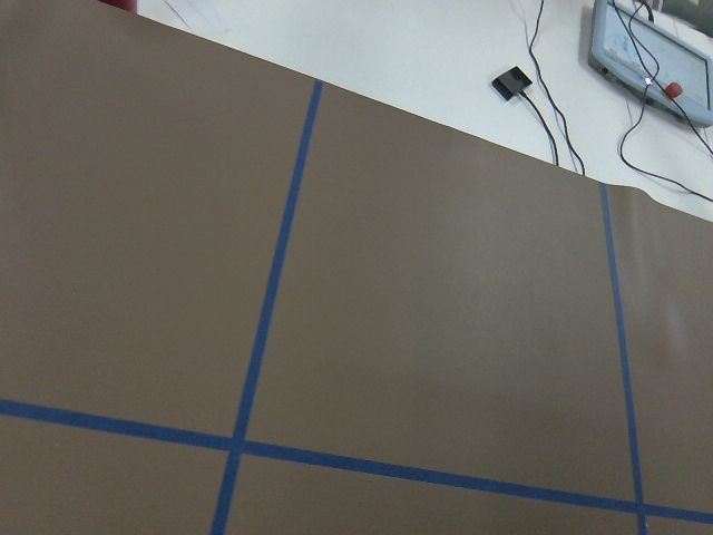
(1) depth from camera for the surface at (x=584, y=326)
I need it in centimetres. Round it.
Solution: 54 cm.
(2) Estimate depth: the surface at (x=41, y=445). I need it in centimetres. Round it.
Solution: 35 cm.
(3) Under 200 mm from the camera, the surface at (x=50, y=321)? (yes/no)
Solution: No.
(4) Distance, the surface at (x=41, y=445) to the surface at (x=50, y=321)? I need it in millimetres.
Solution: 87 mm.
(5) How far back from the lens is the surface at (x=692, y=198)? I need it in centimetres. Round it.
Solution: 82 cm.
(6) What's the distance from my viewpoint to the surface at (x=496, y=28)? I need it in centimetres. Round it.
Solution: 82 cm.
